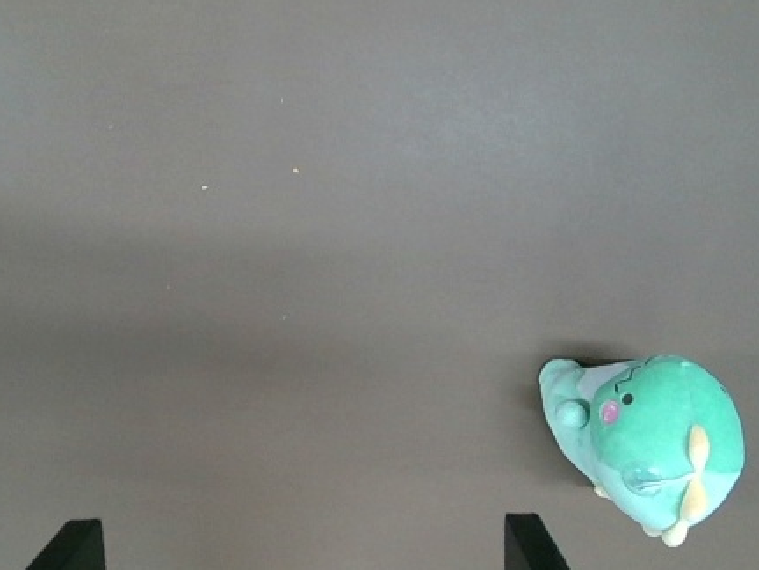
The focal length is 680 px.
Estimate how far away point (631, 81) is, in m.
0.589
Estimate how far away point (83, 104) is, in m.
0.603
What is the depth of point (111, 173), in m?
0.612
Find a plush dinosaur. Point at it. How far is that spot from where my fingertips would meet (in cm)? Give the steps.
Where the fingertips would meet: at (305, 528), depth ≈ 16.4 cm
Plush dinosaur: at (649, 428), depth ≈ 46.6 cm
Forward = object depth - fingertip depth = 46.6 - 16.4 = 30.2 cm
Right of the fingertips ≈ 21.6 cm
Down from the fingertips ≈ 4.2 cm
Distance = √(forward² + right² + down²) = √(30.2² + 21.6² + 4.2²) = 37.4 cm
